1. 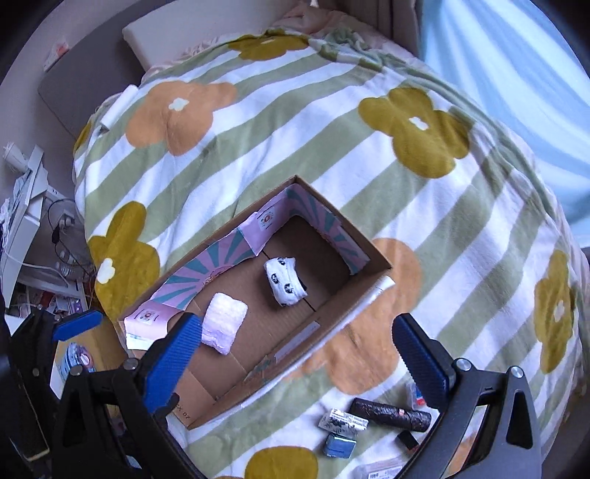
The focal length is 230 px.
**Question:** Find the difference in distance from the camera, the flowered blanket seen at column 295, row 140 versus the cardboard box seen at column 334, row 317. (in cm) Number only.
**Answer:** 15.5

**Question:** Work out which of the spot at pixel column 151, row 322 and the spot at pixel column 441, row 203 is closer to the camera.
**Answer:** spot at pixel column 151, row 322

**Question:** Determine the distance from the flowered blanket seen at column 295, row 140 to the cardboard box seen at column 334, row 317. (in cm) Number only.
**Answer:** 32.6

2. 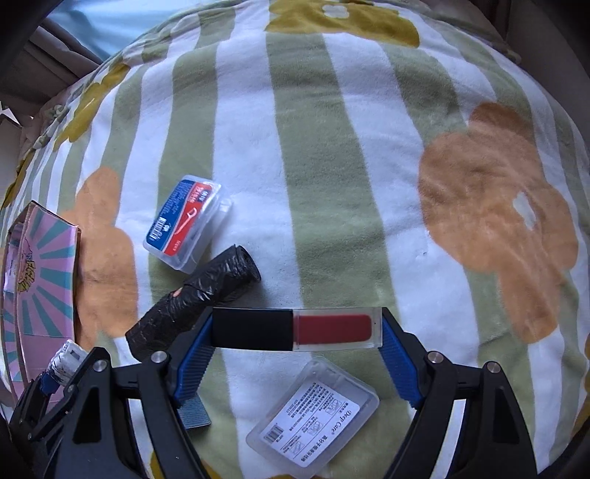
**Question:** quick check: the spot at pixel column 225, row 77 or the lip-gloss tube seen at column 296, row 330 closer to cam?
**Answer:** lip-gloss tube seen at column 296, row 330

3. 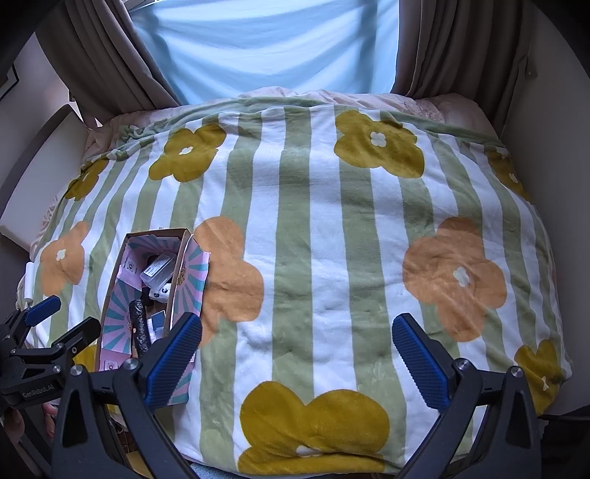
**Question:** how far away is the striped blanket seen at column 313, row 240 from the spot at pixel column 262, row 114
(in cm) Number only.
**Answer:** 44.1

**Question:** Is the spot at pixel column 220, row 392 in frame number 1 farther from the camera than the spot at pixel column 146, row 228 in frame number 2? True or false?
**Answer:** true

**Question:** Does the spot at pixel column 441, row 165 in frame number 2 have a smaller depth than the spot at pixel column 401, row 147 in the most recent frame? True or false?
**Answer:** true

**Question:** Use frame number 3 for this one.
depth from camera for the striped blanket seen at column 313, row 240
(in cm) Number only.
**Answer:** 46.4

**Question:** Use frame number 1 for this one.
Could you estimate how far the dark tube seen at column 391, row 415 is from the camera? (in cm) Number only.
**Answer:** 25.4

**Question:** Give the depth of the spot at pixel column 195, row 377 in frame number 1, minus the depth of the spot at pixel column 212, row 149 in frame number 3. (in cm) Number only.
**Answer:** -29.1

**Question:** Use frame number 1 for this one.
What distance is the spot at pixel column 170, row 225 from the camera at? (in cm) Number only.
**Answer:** 38.5

